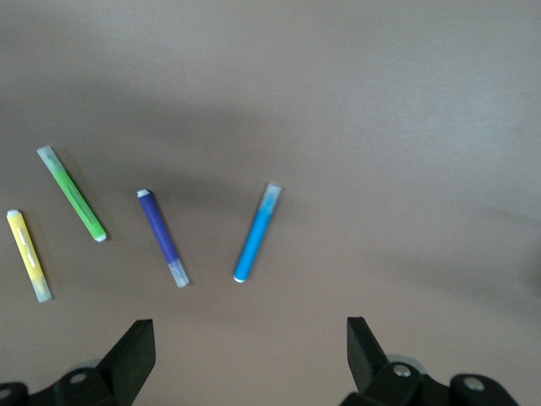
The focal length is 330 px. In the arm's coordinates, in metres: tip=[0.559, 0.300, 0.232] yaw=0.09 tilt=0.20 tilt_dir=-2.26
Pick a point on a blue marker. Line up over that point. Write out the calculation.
Blue marker: pixel (273, 189)
Spot straight below the gripper: (288, 204)
Offset right in the image ≈ -0.017 m
Offset up in the image ≈ 0.019 m
Image right, in the arm's axes = (cos(yaw), sin(yaw)) = (cos(0.09), sin(0.09)) = (0.996, 0.090)
Image up, in the arm's axes = (-sin(yaw), cos(yaw)) = (-0.090, 0.996)
Move = offset right · image right + offset up · image up = -0.017 · (0.996, 0.090) + 0.019 · (-0.090, 0.996) = (-0.019, 0.017) m
Target = tip + move = (0.559, 0.300) + (-0.019, 0.017) = (0.540, 0.317) m
Length of the move = √((-0.019)² + 0.017²) = 0.025 m
Already lined up (within 0.02 m)? 0.025 ≥ 0.02, so no
